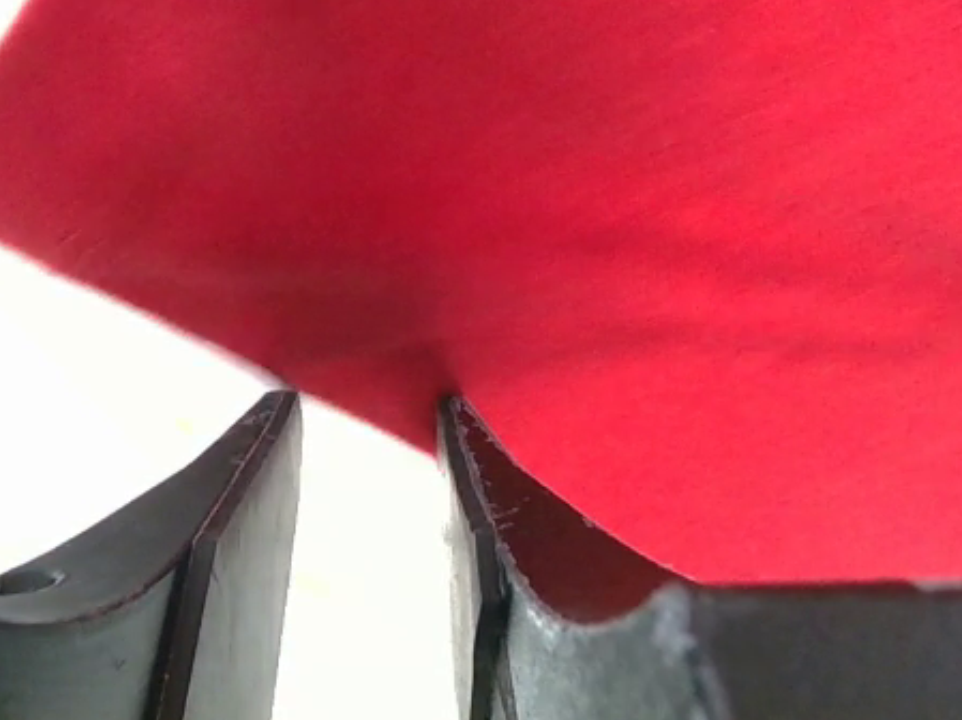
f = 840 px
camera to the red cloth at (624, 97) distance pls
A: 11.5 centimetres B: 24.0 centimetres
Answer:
A
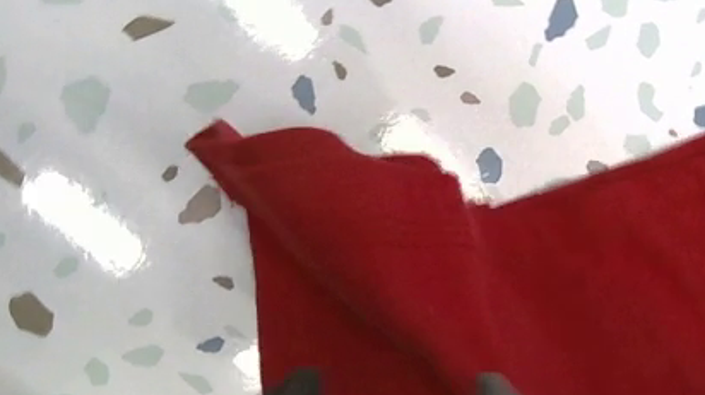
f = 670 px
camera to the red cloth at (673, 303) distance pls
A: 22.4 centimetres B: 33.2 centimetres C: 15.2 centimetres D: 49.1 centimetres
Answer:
B
